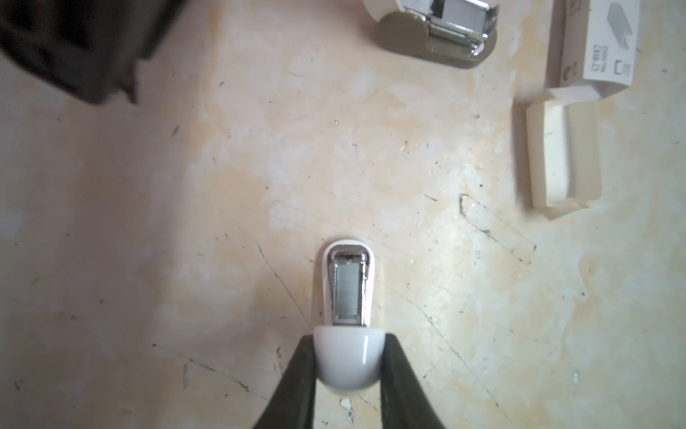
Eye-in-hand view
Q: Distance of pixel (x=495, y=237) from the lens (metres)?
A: 0.144 m
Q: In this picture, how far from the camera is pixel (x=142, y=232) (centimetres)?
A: 12.9 cm
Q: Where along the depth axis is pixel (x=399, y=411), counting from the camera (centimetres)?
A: 6.3 cm
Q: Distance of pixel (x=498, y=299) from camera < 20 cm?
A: Yes
